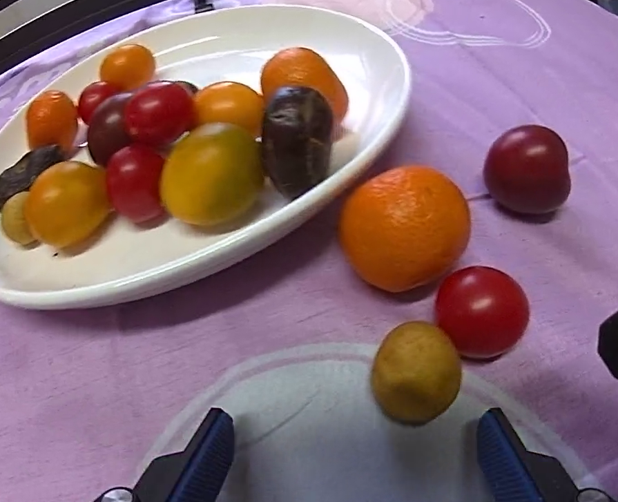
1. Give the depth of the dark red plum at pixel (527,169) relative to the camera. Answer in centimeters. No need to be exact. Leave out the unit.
15
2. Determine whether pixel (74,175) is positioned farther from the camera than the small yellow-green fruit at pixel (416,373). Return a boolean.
True
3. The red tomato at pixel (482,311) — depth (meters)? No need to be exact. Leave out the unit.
0.12
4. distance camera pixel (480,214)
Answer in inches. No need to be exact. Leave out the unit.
7
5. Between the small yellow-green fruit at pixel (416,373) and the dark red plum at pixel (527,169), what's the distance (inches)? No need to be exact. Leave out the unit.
4
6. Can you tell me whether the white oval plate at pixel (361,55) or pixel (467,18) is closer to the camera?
white oval plate at pixel (361,55)
